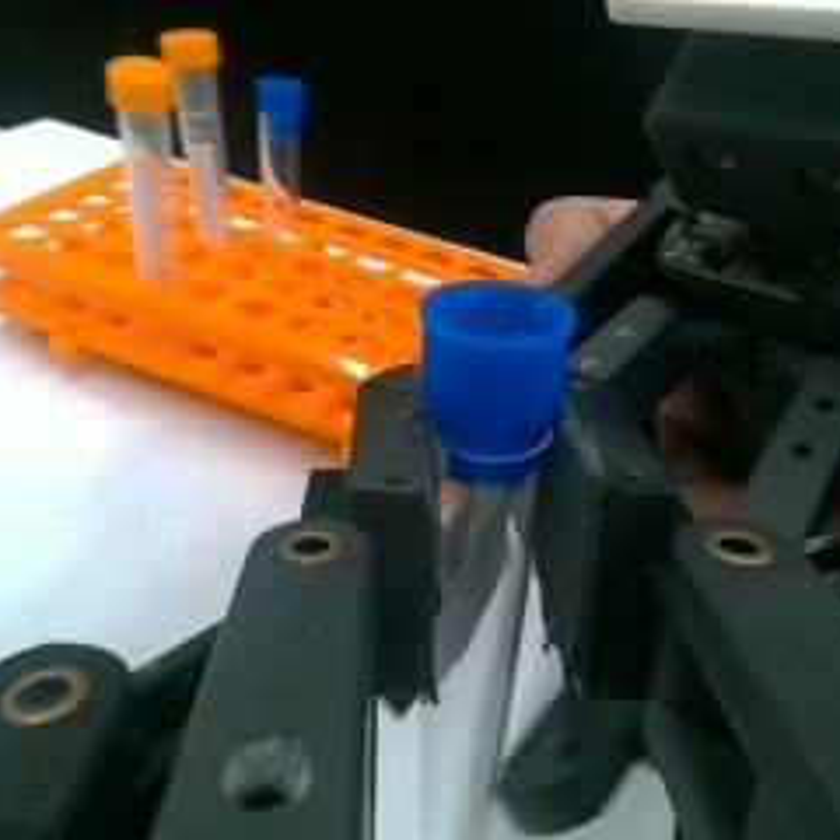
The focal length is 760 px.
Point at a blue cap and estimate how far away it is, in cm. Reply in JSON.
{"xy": [495, 372], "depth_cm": 8.9}
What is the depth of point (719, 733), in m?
0.07
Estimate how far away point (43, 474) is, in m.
0.28
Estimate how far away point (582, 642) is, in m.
0.08
